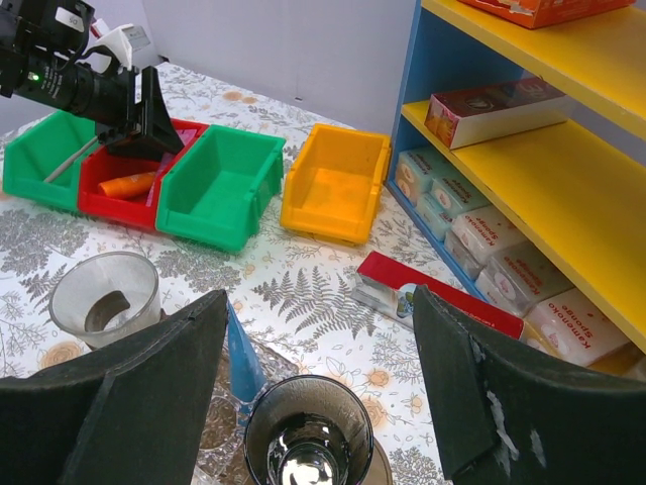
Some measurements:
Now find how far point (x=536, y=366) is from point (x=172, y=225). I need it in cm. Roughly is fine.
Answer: 50 centimeters
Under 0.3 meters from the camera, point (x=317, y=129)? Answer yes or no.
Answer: no
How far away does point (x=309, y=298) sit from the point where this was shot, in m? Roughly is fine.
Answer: 0.48 meters
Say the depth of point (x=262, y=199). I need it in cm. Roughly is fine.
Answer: 54 centimeters
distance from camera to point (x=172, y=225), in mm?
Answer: 509 millimeters
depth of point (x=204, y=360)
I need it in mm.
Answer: 120 millimeters
